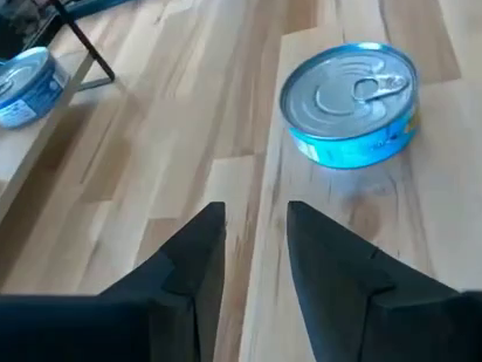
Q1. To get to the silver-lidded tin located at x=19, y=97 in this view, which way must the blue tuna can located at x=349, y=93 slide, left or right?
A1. left

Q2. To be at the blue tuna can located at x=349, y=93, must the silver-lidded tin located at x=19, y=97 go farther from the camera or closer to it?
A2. closer

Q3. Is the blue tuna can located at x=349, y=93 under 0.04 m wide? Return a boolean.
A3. false

